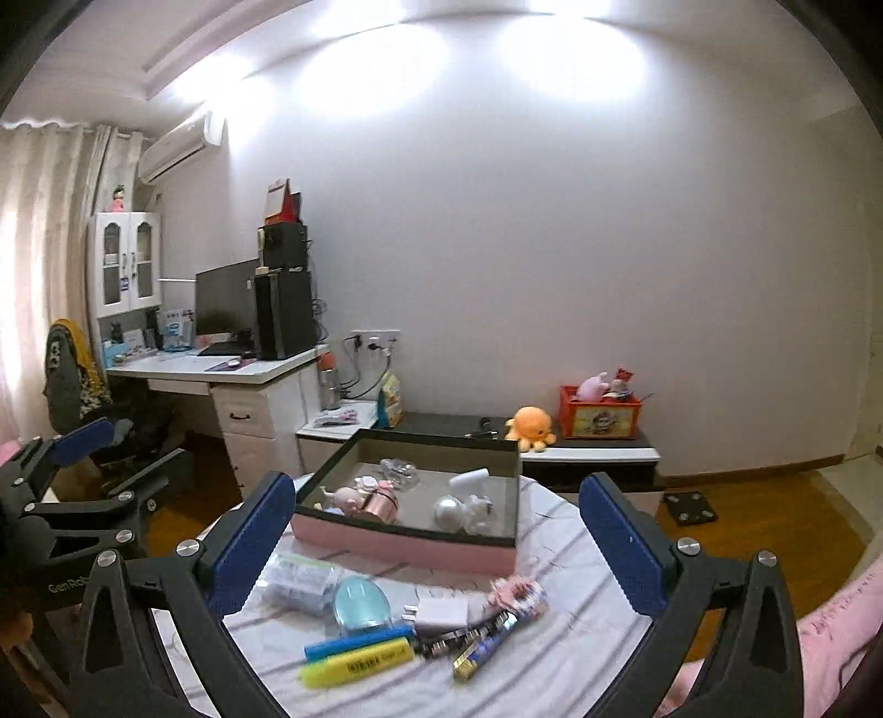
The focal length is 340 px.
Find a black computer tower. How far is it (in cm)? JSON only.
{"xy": [283, 292], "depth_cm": 128.1}
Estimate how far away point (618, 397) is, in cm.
128.9
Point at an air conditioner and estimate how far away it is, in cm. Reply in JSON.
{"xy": [200, 133], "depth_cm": 127.3}
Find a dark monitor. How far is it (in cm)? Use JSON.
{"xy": [225, 300], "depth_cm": 149.0}
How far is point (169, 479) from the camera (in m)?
0.111
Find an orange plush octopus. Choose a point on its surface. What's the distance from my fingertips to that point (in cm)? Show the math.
Where the fingertips would meet: pixel (437, 473), depth ≈ 12.9 cm
Orange plush octopus: pixel (531, 425), depth ≈ 121.9 cm
Forward = object depth - fingertip depth = 121.9 - 12.9 = 109.0 cm
Right of the fingertips ≈ 35.7 cm
Down from the fingertips ≈ 13.1 cm
Straight-line distance = √(forward² + right² + down²) = √(109.0² + 35.7² + 13.1²) = 115.4 cm
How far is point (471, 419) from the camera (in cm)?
151.5
